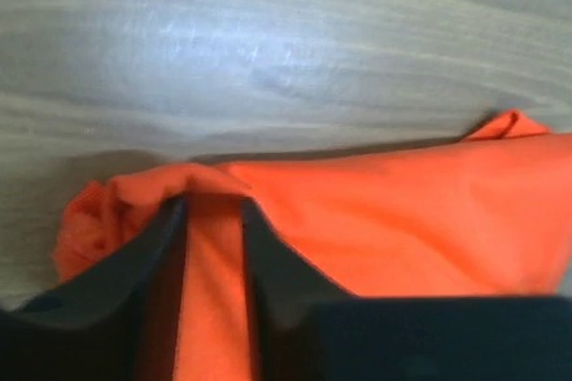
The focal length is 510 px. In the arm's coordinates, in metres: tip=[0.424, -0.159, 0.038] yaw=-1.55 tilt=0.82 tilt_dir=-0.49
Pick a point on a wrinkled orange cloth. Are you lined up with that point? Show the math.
Wrinkled orange cloth: at (479, 215)
Spot straight below the gripper: (201, 202)
Gap right in the picture ≈ 0.114 m
Gap up in the picture ≈ -0.019 m
Picture right, in the arm's axes = (cos(yaw), sin(yaw)) = (cos(-1.55), sin(-1.55)) = (0.021, -1.000)
Picture up, in the arm's axes = (-sin(yaw), cos(yaw)) = (1.000, 0.021)
Move = gap right * picture right + gap up * picture up = 0.114 * (0.021, -1.000) + (-0.019) * (1.000, 0.021) = (-0.017, -0.114) m
Target = tip + move = (0.424, -0.159) + (-0.017, -0.114) = (0.407, -0.273) m
Length of the move = sqrt((-0.017)^2 + (-0.114)^2) = 0.115 m
Lined up (within 0.02 m)? 0.115 >= 0.02, so no
